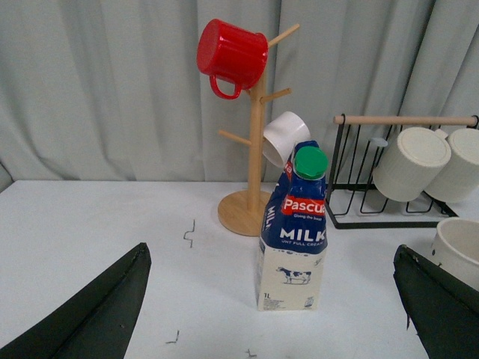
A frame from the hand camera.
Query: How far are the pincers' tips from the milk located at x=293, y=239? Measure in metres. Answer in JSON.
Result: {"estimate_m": 0.204}
